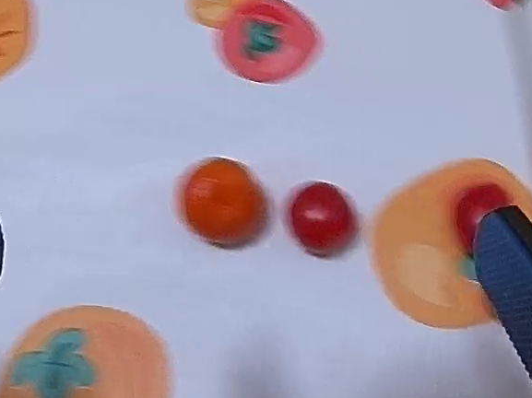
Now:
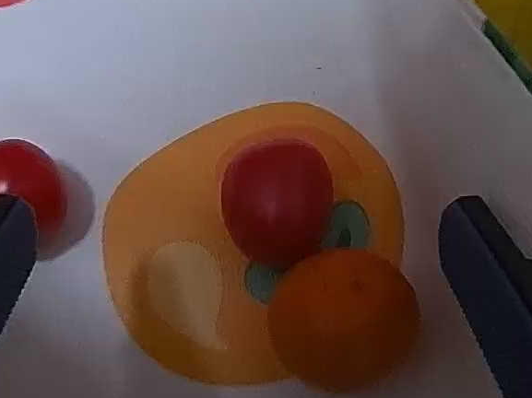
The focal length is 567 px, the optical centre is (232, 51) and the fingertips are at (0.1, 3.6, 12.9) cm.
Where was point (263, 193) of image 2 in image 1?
[474, 214]
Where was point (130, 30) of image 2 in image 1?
[374, 107]
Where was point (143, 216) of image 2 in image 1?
[397, 227]
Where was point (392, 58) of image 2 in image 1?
out of view
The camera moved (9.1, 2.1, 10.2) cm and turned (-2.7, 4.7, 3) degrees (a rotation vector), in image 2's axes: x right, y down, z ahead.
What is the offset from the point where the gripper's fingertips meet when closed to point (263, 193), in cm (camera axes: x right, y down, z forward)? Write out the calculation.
In image 1: (474, 214)
Lens distortion: too large to triangulate
Depth ≈ 14.2 cm
Right of the camera = (x - centre x) × depth / focal length = (263 - 232) × 14.2 / 567 = 0.8 cm
Down from the camera = (y - centre y) × depth / focal length = (193 - 51) × 14.2 / 567 = 3.6 cm
From the fingertips = (right, down, depth) - fingertips = (0.8, 3.6, 14.2) - (0.1, 3.6, 12.9) = (0.7, 0.0, 1.3) cm
Between the fingers? maybe
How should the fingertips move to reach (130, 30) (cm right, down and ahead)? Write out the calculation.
In image 1: (374, 107)
Lens distortion: small
Corrected for the turn = (374, 107) rotated by (2.7, -4.7, -3) degrees = (327, 73)
Parallax in x = 327 - 130 = 197 px
Pixels from centre = 327 - 232 = 95 px
Depth = (focal length × move right - pixels from centre × move ahead) / parallax = (567 × 9.1 - 95 × 10.2) / 197 = (5159.7 - 969) / 197 = 4190.7 / 197 = 21.3 cm
Right of the camera = (x - centre x) × depth / focal length = (130 - 232) × 21.3 / 567 = -3.8 cm
Down from the camera = (y - centre y) × depth / focal length = (30 - 51) × 21.3 / 567 = -0.8 cm
From the fingertips = (right, down, depth) - fingertips = (-3.8, -0.8, 21.3) - (0.1, 3.6, 12.9) = (-3.9, -4.4, 8.4) cm
Between the fingers? no
